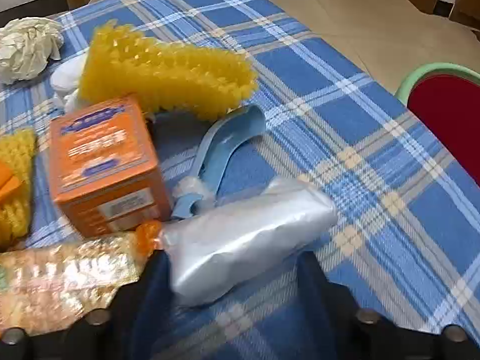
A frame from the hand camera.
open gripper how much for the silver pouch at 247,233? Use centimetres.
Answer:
I'd put it at 3.1 centimetres.
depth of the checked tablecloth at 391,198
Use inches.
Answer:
I'd estimate 6.2 inches.
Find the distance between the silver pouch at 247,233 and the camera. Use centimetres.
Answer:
The depth is 11.0 centimetres.
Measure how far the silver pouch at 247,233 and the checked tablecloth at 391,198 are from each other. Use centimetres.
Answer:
I'd say 9.5 centimetres.
